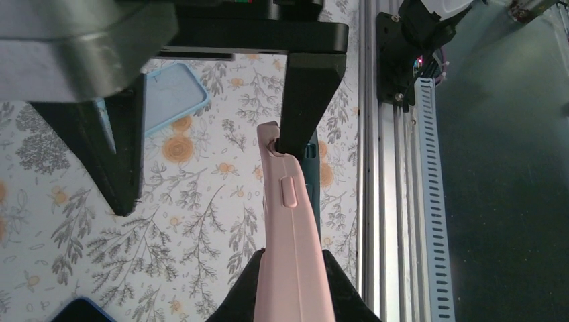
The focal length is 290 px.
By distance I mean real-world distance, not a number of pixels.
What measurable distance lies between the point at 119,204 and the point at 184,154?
0.874 ft

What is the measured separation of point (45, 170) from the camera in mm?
339

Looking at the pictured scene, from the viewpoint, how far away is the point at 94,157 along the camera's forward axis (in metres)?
0.113

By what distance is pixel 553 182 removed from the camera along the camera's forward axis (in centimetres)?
54.8

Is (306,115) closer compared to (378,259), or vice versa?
(306,115)

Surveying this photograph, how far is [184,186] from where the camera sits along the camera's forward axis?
0.375 meters

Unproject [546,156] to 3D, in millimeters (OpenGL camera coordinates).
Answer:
(513, 7, -565)

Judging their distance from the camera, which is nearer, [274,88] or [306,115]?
[306,115]

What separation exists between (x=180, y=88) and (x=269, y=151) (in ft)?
1.133

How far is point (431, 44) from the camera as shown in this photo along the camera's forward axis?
445 millimetres

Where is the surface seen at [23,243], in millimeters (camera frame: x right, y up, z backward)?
(-284, -90, -312)

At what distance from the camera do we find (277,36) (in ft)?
0.310

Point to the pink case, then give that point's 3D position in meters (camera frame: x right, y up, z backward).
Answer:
(293, 255), at (0.002, -0.023, -0.071)

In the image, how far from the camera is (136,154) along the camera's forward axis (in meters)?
0.145

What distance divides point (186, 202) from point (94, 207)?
0.105 metres

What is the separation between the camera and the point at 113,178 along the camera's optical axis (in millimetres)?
124

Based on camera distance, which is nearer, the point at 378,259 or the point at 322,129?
the point at 378,259

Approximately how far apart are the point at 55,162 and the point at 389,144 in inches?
18.41
